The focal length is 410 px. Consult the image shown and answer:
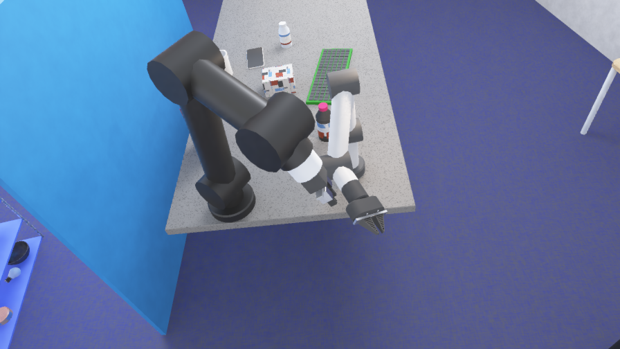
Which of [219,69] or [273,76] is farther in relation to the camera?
[273,76]

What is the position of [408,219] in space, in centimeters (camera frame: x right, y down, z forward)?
(49.7, 22.5, 208.2)

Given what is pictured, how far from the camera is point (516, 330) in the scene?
166.5cm

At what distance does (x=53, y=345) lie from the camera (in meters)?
1.885

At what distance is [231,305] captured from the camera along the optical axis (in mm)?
1902

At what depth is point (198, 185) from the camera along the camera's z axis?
116.4 centimetres

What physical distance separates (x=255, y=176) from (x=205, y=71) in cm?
56.7

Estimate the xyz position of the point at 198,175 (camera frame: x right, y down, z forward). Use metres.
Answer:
(-0.375, 0.003, 1.387)

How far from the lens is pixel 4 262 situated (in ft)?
6.600

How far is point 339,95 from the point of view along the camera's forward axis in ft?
3.441

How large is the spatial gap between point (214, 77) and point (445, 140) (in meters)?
1.859

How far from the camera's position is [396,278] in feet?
6.177

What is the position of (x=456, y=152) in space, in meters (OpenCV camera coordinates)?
(0.826, -0.123, 2.332)

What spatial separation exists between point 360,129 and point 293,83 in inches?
20.57

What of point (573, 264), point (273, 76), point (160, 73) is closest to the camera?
point (160, 73)

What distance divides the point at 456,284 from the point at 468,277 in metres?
0.067

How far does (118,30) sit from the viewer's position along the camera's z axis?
1713 millimetres

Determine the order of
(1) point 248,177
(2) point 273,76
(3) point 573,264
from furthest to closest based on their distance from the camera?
(3) point 573,264
(2) point 273,76
(1) point 248,177

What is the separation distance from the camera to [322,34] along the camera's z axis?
6.147 ft

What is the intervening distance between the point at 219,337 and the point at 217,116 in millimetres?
1201

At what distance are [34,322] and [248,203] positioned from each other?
149.3 cm

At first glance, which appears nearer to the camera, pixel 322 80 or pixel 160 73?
pixel 160 73
